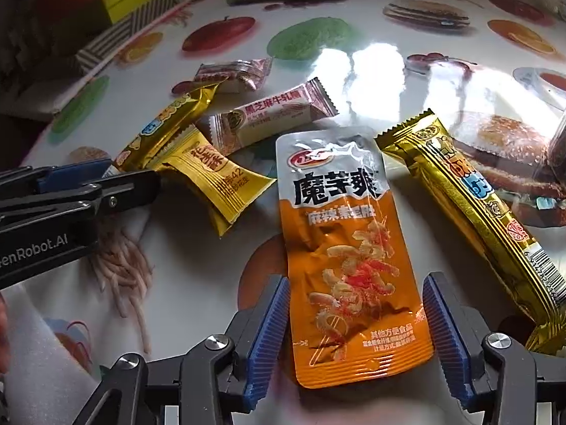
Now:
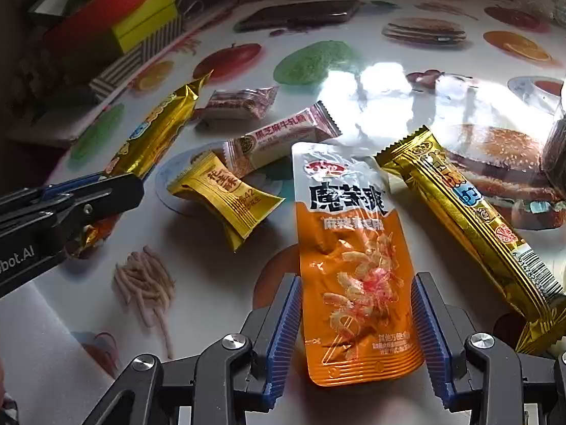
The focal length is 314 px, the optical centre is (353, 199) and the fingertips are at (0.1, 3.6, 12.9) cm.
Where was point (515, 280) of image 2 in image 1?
[525, 280]
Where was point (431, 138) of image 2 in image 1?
[437, 122]
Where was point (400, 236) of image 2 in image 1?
[395, 224]
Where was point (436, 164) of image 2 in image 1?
[443, 151]
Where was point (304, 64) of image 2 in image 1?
[300, 39]
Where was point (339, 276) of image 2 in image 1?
[324, 274]
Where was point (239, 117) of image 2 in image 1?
[229, 90]
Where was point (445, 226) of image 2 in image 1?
[450, 218]
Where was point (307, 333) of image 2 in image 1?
[294, 334]
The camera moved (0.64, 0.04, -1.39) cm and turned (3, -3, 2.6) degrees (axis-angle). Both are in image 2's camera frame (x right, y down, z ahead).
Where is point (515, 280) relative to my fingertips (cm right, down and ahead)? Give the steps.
In image 1: (525, 280)
Lens distortion: too large to triangulate
Depth by eye ≈ 11.1 cm
Right of the camera ≈ 6.5 cm
Down from the camera ≈ 3.2 cm
From the fingertips = (right, down, depth) − fingertips = (6.5, 3.2, 11.1) − (0.1, 3.6, 12.9) = (6.4, -0.4, -1.8) cm
Between the fingers? no
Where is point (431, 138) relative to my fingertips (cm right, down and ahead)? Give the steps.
In image 1: (437, 122)
Lens distortion: small
Corrected for the turn = (437, 122) rotated by (-3, 3, -2.6) degrees = (451, 134)
Parallax in x = 451 − 431 = 20 px
Pixels from centre = 451 − 353 = 98 px
Depth = (focal length × move right − pixels from centre × move ahead) / parallax = (314 × 0.64 − 98 × (-1.39)) / 20 = (200.96 − (-136.22)) / 20 = 337.18 / 20 = 16.9 cm
Right of the camera ≈ 4.3 cm
Down from the camera ≈ -3.4 cm
From the fingertips = (right, down, depth) − fingertips = (4.3, -3.4, 16.9) − (0.1, 3.6, 12.9) = (4.2, -7.0, 4.0) cm
Between the fingers? no
